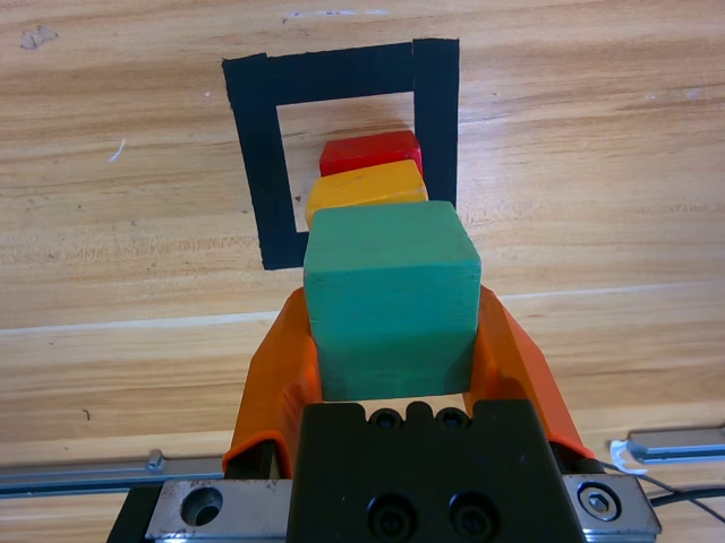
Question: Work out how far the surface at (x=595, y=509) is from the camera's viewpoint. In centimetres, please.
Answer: 7 centimetres

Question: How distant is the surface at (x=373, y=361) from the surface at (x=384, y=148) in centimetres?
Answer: 10 centimetres

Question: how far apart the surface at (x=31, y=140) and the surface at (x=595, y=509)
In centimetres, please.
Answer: 26 centimetres

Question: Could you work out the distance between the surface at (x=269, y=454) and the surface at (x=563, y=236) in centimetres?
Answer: 20 centimetres

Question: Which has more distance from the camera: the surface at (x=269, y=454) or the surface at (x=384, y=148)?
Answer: The surface at (x=384, y=148)

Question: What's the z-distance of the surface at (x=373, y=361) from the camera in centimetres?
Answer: 11 centimetres

